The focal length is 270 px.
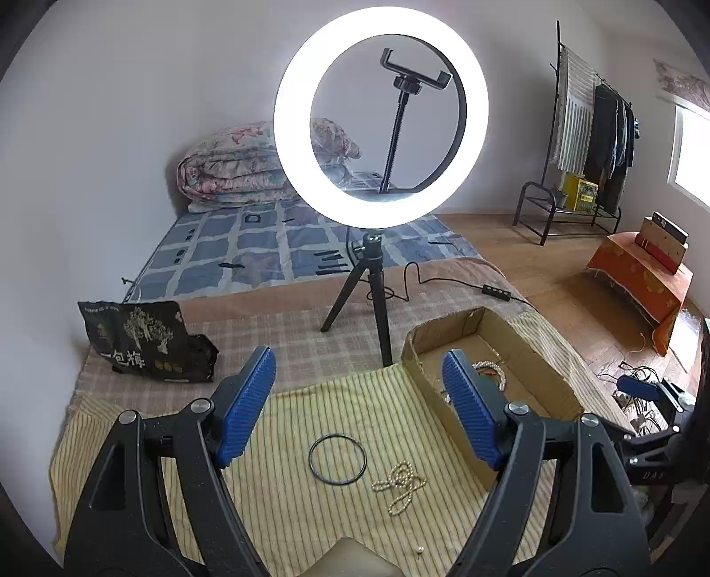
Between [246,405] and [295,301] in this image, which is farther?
[295,301]

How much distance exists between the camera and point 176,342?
304 mm

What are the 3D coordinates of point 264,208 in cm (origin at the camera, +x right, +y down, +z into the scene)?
(-35.0, -27.0, 97.6)

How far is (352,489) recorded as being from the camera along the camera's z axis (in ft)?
0.80

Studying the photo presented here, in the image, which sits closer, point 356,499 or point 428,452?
point 356,499

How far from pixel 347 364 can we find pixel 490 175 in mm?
1933

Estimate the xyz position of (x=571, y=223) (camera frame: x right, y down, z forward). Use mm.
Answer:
(2085, -540, 1997)

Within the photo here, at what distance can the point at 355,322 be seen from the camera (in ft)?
1.60

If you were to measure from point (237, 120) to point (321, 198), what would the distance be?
1.33 m

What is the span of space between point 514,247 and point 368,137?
3.684ft

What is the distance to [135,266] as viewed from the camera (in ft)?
1.99

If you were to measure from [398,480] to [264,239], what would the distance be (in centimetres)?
70.1

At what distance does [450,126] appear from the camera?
4.944 ft

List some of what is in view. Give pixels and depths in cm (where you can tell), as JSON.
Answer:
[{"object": "black bag", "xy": [147, 341], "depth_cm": 30.0}, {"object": "loose pearl", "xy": [420, 551]}, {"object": "black ring bangle", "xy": [337, 460]}, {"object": "small pearl strand", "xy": [401, 484]}, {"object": "tripod", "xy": [377, 302], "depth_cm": 38.1}]

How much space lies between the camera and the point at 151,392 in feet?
1.03

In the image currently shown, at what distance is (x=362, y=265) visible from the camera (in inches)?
14.55

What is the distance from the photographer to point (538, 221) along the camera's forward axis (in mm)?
1895
